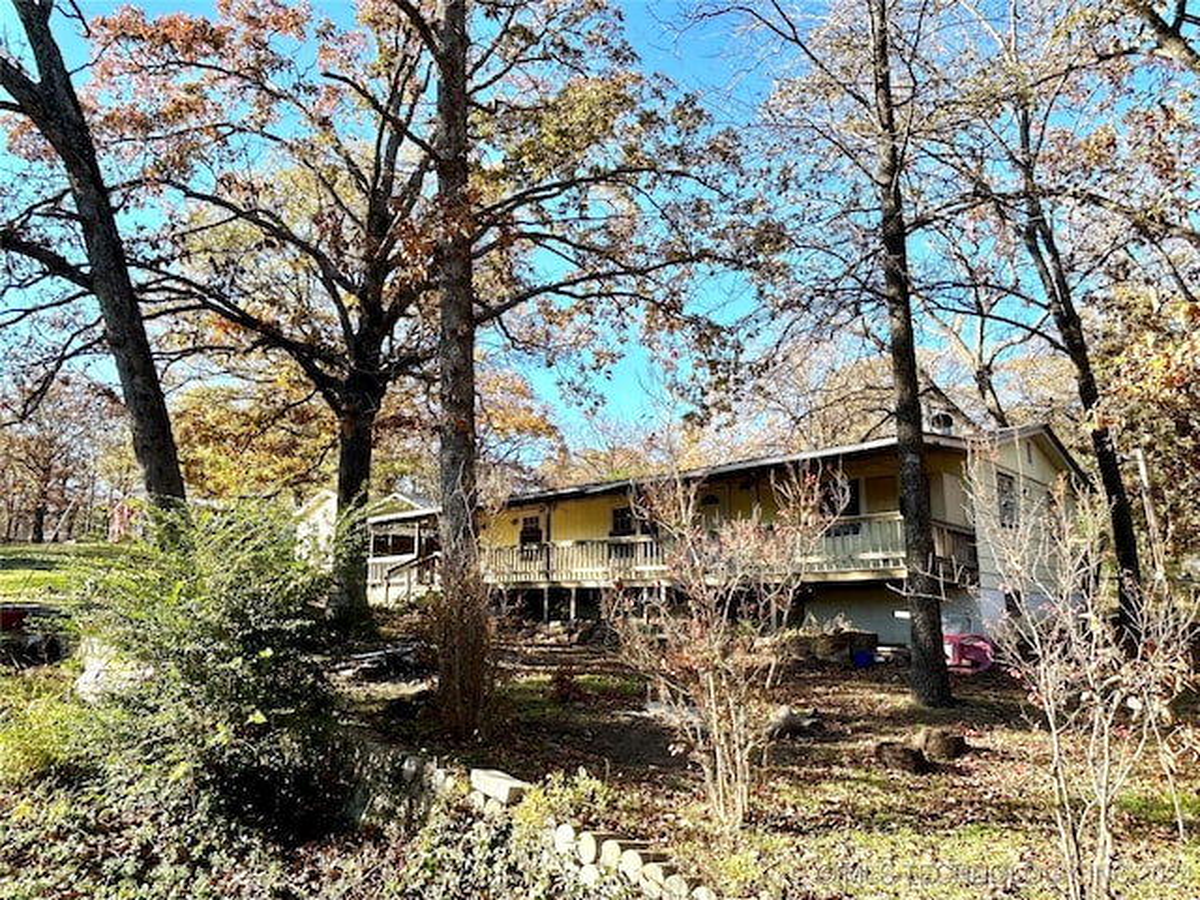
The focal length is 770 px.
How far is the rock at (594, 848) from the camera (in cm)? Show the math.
Edges: (577, 838), (617, 838)
Actual size ≈ 22.5 cm
Apparent size = 617 − 577 = 40 px
Distance = focal length × actual size / apparent size = 770 × 22.5 / 40 = 433.1 cm
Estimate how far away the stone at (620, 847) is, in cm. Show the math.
Edges: (603, 866), (639, 840)
Actual size ≈ 24.6 cm
Apparent size = √((639 − 603)² + (866 − 840)²) = 44 px
Distance = focal length × actual size / apparent size = 770 × 24.6 / 44 = 430.5 cm
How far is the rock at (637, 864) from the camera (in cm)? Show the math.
Edges: (618, 862), (667, 862)
Actual size ≈ 26.3 cm
Apparent size = 667 − 618 = 49 px
Distance = focal length × actual size / apparent size = 770 × 26.3 / 49 = 413.3 cm
